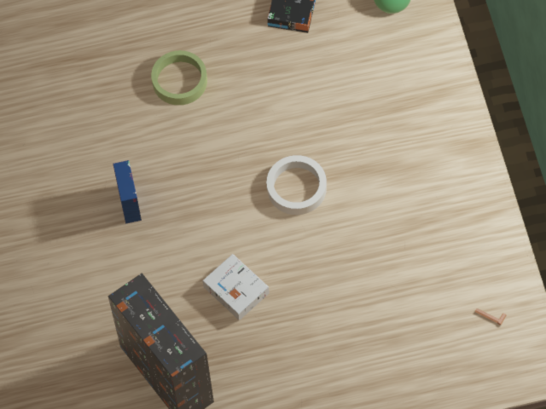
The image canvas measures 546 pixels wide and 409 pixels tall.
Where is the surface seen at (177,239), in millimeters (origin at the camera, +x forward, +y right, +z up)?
(3453, -155, -58)

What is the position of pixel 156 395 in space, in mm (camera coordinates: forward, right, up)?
(3334, -183, -301)

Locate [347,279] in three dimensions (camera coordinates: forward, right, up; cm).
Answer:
(341.3, 12.0, -12.2)

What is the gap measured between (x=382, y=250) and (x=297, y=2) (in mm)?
475

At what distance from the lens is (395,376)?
3.337 m

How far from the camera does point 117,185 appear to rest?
3.491 meters

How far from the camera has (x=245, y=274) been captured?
339.2cm

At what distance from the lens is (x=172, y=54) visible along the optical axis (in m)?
3.580

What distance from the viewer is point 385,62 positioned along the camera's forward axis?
141.32 inches

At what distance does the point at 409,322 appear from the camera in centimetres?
337.7

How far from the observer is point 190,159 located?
351.8cm

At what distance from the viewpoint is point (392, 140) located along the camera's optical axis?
3523mm

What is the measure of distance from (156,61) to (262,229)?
0.355 m

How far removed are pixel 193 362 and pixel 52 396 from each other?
1.023 feet

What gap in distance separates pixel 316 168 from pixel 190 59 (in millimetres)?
300

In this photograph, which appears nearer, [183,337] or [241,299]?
[183,337]

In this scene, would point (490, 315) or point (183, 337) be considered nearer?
point (183, 337)

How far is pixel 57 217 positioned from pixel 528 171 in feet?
3.824

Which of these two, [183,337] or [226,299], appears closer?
[183,337]

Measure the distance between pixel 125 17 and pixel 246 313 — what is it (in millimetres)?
597

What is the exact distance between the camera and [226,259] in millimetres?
3405
